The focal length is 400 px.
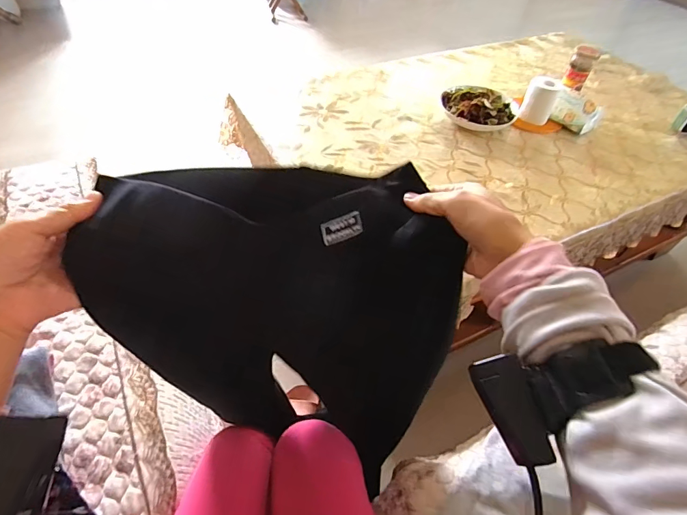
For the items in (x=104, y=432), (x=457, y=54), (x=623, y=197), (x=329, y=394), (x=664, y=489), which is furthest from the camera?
(x=457, y=54)

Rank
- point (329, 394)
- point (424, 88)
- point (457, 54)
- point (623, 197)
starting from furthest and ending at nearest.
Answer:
point (457, 54) → point (424, 88) → point (623, 197) → point (329, 394)

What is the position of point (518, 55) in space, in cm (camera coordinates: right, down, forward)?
(60.1, -69.3, 138.3)

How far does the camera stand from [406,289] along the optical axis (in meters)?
0.584

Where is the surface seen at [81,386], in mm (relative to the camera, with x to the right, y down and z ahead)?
(-377, 185, 580)

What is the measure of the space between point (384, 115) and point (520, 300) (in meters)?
0.864

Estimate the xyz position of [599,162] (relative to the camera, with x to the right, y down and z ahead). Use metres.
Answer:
(0.610, -0.227, 0.961)

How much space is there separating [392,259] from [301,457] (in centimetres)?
28.9

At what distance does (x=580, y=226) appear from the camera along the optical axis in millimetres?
822

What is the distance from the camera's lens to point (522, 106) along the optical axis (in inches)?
41.32

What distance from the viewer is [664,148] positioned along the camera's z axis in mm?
1041

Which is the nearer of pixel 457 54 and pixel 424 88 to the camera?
pixel 424 88

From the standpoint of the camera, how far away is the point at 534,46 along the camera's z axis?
147.0 cm

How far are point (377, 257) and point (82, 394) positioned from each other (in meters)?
0.465

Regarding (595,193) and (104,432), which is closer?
(104,432)

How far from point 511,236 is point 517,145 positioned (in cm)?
81.6

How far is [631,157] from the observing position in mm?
999

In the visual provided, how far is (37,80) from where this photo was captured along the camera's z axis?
7.348 ft

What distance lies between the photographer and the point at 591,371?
0.241 metres

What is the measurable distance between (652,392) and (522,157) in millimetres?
851

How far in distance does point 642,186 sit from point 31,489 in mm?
1137

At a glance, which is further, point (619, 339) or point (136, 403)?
point (136, 403)

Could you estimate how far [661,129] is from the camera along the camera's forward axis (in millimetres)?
1103
